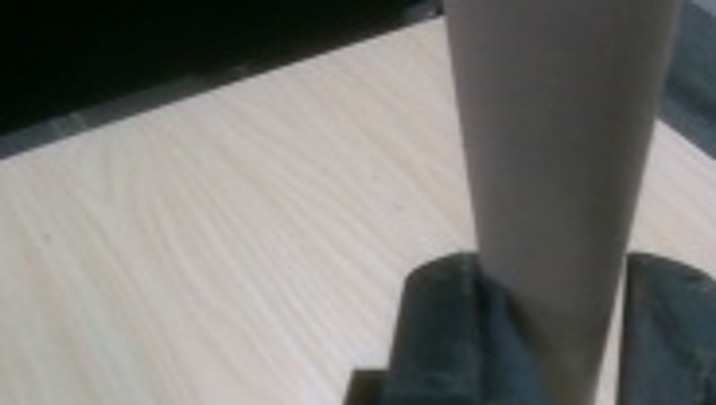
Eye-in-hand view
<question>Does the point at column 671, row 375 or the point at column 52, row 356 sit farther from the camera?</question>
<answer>The point at column 52, row 356</answer>
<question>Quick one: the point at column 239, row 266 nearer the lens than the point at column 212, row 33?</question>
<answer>Yep</answer>
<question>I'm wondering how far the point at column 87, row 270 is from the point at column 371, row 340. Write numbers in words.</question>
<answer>One hundred seventy-nine millimetres</answer>
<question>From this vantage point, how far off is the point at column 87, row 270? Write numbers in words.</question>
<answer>Five hundred twenty-three millimetres</answer>
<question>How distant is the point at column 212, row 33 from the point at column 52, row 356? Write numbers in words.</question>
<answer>Four hundred thirteen millimetres</answer>
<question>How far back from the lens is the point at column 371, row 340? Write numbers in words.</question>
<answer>Four hundred sixty-six millimetres</answer>
